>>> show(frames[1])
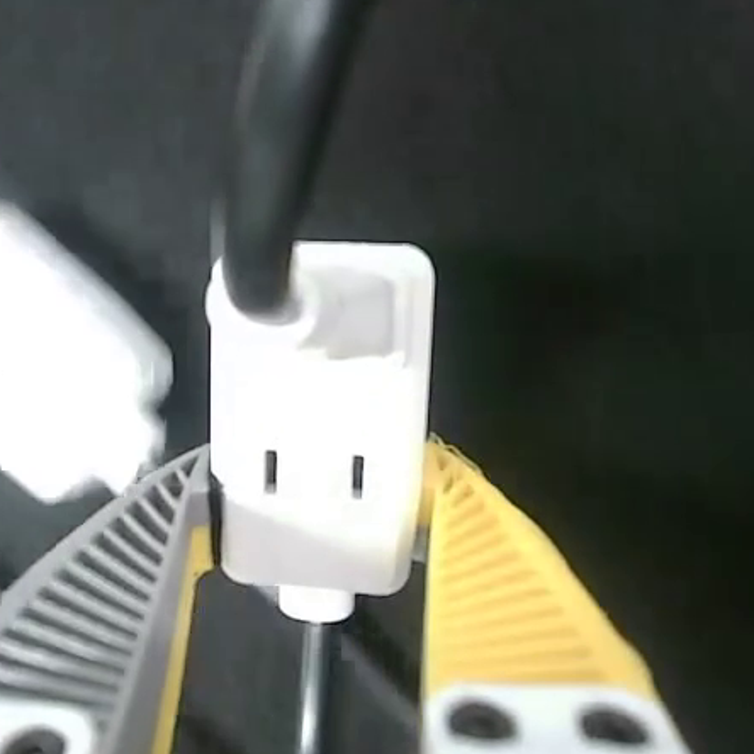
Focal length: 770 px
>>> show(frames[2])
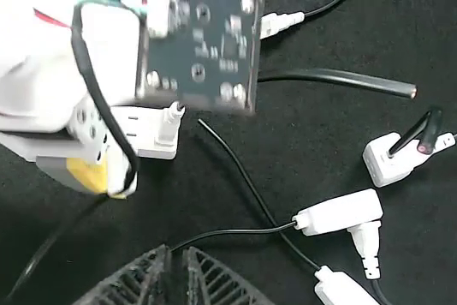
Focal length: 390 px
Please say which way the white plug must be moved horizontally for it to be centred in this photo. left
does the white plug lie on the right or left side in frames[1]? left
